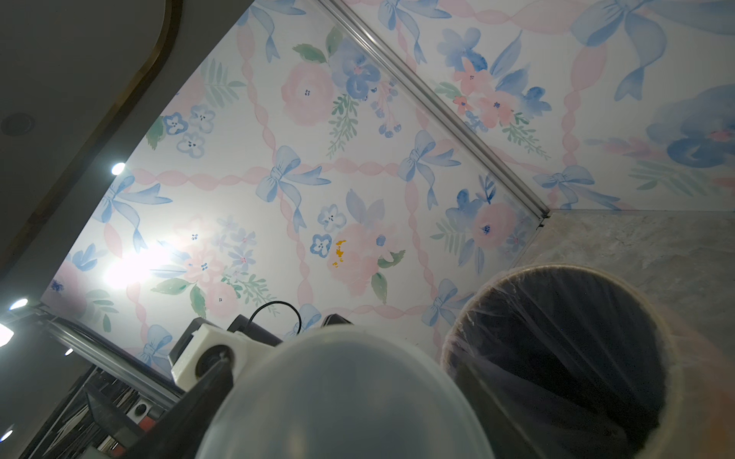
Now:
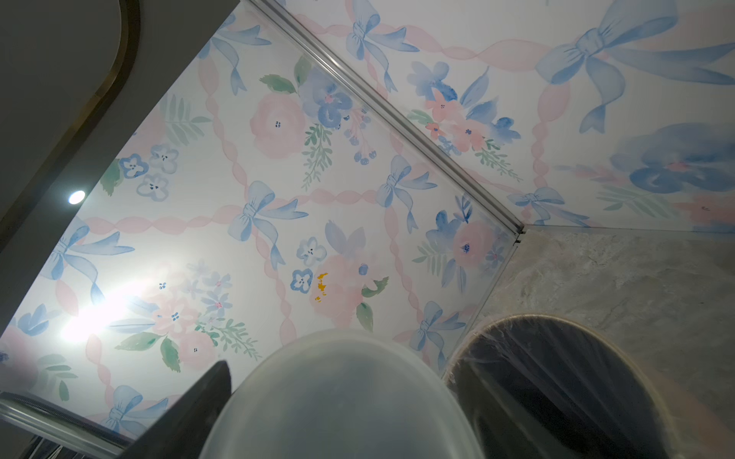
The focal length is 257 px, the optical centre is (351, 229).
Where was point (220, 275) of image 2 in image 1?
[247, 232]
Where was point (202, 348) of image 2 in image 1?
[226, 298]
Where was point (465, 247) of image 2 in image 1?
[486, 228]
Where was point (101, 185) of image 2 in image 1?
[146, 142]
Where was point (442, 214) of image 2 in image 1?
[464, 192]
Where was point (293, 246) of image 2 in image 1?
[315, 211]
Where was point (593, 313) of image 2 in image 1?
hidden
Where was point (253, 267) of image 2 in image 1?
[277, 228]
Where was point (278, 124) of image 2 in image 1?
[307, 92]
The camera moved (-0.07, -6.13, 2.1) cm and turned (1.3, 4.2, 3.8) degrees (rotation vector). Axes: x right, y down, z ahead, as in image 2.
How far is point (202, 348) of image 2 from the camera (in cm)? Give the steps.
Same point in image 1: (226, 298)
Lens distortion: small, but non-square pixels can throw off triangulation
Depth: about 61.4 cm
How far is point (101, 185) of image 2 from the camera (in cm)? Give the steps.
Same point in image 1: (146, 142)
Lens distortion: small
Without the rotation = (146, 142) rotated by (-1.3, -4.2, -3.8) degrees = (109, 158)
Disparity in y = 158 - 185 = -27 px
Pixels from centre = 158 - 229 = -71 px
Depth = (focal length * move down - pixels from centre * move ahead) / disparity = (257 * (-6.13) - (-71) * 2.1) / (-27) = (-1575.41 - (-149.1)) / (-27) = -1426.31 / (-27) = 52.8 cm
